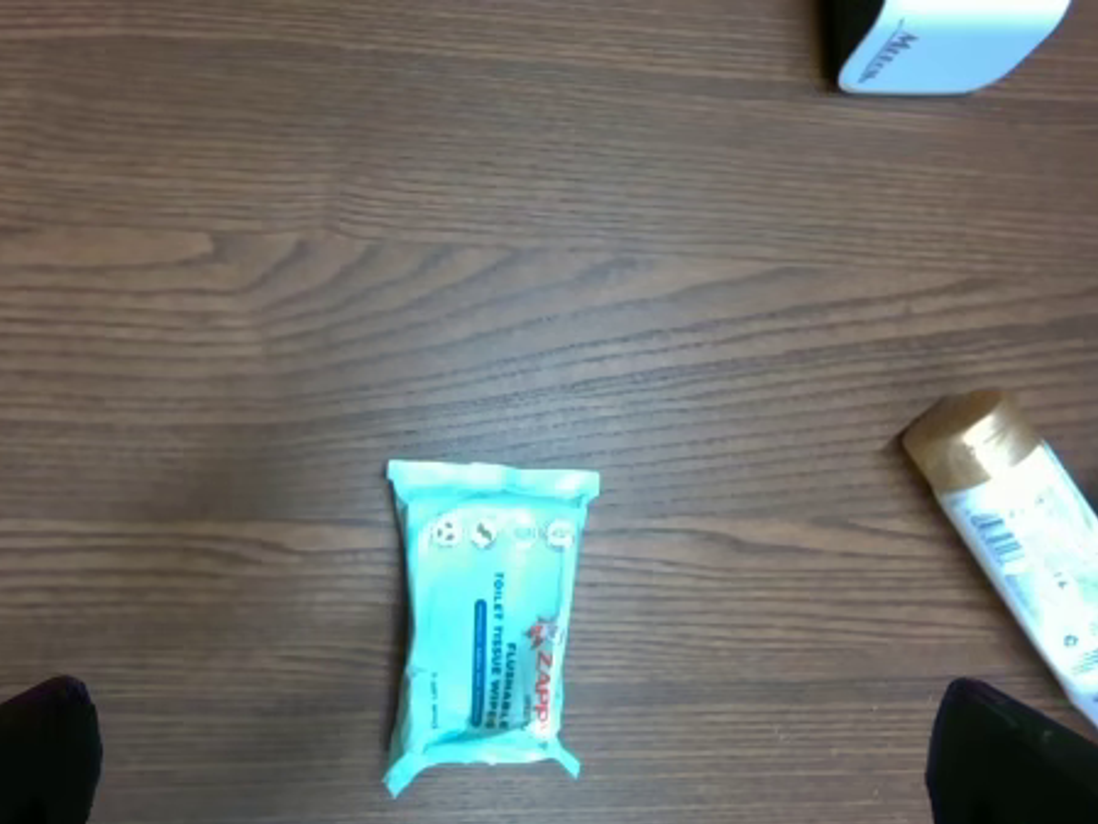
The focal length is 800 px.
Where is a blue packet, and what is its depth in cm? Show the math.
Position in the image: (487, 514)
Endpoints: (489, 763), (494, 464)
Size in pixels = √((494 - 489)² + (763 - 464)²) = 299 px
Real size ≈ 11.8 cm
Depth = focal length × real size / size in pixels = 800 × 11.8 / 299 = 31.6 cm
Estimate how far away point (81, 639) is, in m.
0.316
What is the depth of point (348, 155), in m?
0.349
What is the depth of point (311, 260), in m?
0.343
